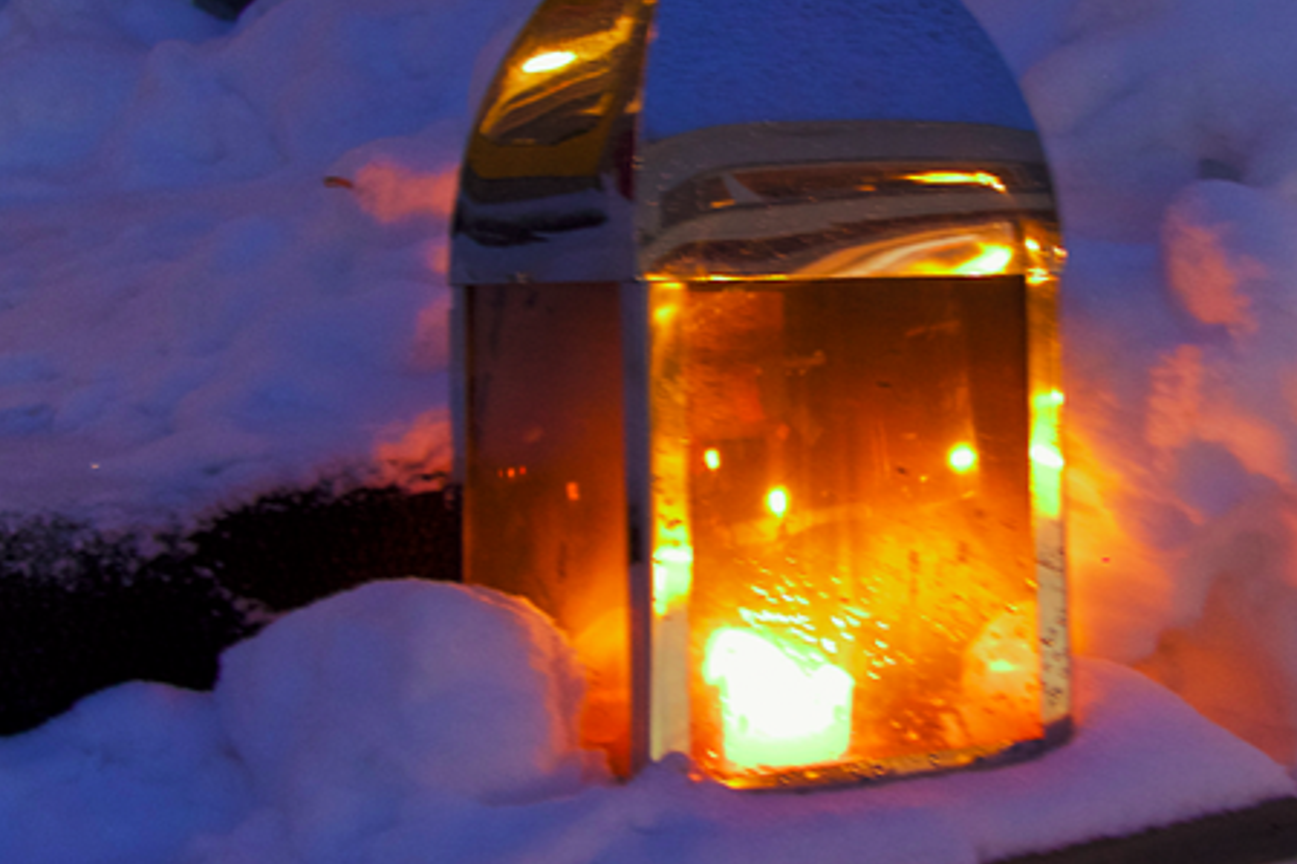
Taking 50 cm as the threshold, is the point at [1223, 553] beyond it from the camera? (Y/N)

Y.

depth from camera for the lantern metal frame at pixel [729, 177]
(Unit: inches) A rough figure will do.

The lantern metal frame at pixel [729, 177] sits about 33 in away.

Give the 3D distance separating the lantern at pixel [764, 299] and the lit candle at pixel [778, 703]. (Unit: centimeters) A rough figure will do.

15 cm

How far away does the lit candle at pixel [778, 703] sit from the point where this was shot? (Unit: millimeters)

Depth: 890 mm.

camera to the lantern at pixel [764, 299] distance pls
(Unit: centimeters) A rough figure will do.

Maybe 91 cm.

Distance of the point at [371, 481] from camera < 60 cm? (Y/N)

N.

